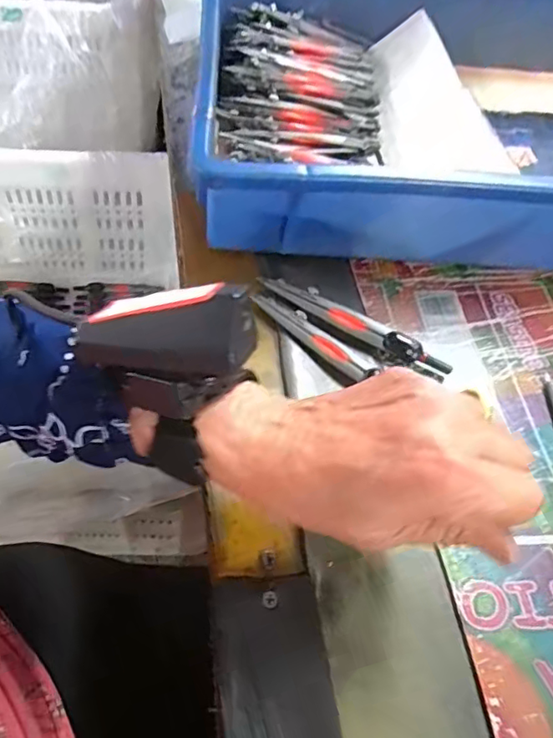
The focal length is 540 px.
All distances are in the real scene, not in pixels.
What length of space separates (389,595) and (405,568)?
0.64 inches

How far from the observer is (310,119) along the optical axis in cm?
44.7

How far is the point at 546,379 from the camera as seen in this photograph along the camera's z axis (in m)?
0.373

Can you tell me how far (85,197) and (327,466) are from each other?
1.850 feet

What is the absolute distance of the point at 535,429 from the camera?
1.157ft

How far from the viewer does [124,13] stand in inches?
28.32

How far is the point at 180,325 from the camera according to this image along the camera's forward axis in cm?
20.3

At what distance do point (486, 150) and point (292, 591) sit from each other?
395 millimetres

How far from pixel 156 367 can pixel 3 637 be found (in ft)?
0.790

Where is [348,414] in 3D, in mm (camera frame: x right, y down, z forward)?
(26, 20, 226)

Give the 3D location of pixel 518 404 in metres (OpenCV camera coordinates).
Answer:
(0.142, 0.024, 0.361)

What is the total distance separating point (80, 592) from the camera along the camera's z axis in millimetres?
379

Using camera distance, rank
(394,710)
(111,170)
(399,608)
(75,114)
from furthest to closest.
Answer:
(75,114) → (111,170) → (399,608) → (394,710)

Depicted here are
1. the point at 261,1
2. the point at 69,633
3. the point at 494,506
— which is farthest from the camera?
the point at 261,1

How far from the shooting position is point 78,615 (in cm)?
36.7

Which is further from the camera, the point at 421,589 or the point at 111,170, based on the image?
the point at 111,170

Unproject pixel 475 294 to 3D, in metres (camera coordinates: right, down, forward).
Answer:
(0.130, -0.048, 0.406)

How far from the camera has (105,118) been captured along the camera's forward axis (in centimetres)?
82.3

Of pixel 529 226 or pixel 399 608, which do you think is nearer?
pixel 399 608

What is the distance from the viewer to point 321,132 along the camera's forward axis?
446 mm

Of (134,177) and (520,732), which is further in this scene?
(134,177)

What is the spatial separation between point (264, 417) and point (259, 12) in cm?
40.8

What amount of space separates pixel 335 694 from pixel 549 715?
0.097 metres
